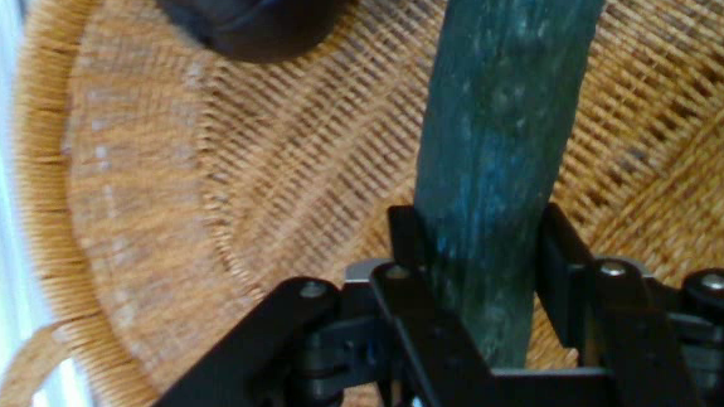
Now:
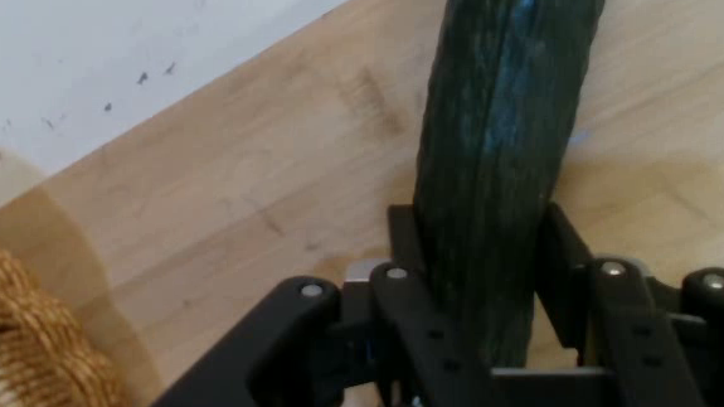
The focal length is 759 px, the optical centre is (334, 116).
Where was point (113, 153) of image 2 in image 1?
out of view
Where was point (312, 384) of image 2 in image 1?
moved
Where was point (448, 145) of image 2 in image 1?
moved
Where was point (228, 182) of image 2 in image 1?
out of view
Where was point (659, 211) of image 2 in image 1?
out of view
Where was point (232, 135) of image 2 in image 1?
out of view
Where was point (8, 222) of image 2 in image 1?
out of view
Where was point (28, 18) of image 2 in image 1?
out of view
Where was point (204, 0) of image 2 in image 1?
out of view
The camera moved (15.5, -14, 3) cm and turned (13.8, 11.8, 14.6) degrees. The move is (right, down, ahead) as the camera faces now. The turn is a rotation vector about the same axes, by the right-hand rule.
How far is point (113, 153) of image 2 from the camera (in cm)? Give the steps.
Match in image 1: out of view, so can't triangulate
Estimated depth ~ 25.7 cm
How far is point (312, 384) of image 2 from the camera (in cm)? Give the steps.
Match in image 1: it moved, so can't triangulate
Estimated depth ~ 13.2 cm
